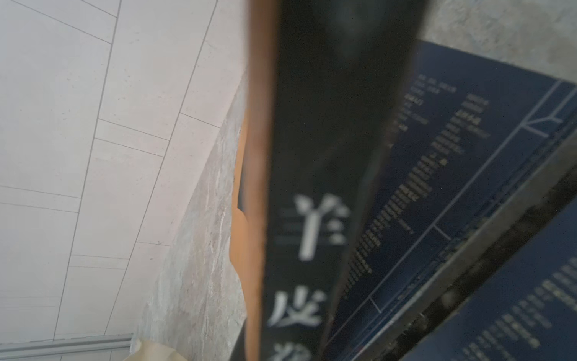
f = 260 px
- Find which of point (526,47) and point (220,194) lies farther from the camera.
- Point (220,194).
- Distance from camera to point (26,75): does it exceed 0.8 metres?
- No.
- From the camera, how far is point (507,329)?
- 0.10 metres.
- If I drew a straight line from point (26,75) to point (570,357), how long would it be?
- 0.58 metres.
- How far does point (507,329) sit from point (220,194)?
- 0.37 metres.
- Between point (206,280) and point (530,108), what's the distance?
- 0.40 metres.
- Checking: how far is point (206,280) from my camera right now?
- 0.39 metres.
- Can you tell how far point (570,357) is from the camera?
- 0.09 metres.
